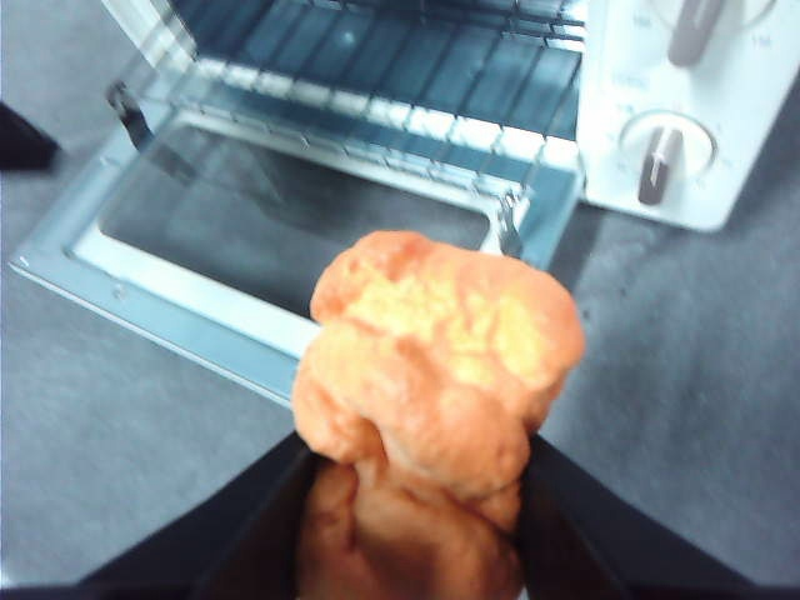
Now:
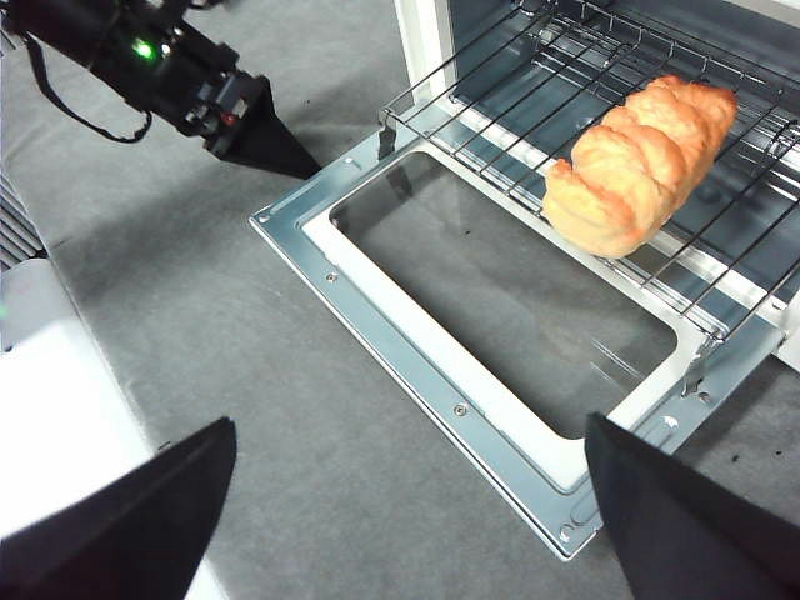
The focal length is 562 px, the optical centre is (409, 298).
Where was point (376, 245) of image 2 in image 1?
[172, 242]
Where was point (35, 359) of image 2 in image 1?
out of view
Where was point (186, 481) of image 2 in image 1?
on the gripper
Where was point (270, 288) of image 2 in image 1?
[71, 333]
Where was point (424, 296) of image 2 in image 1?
[242, 277]
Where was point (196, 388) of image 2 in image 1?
[22, 473]
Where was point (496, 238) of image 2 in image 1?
[297, 188]
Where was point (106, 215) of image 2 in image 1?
out of view
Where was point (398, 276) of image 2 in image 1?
[208, 267]
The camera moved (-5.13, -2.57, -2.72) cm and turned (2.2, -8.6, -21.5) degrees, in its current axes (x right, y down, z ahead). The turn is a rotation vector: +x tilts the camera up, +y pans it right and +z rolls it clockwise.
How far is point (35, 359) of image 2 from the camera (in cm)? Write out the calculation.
In image 1: out of view, so can't triangulate
Depth ≈ 40.5 cm
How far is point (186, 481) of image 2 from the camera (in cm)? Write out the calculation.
In image 1: it moves with the camera, so can't triangulate
Depth ≈ 9.9 cm
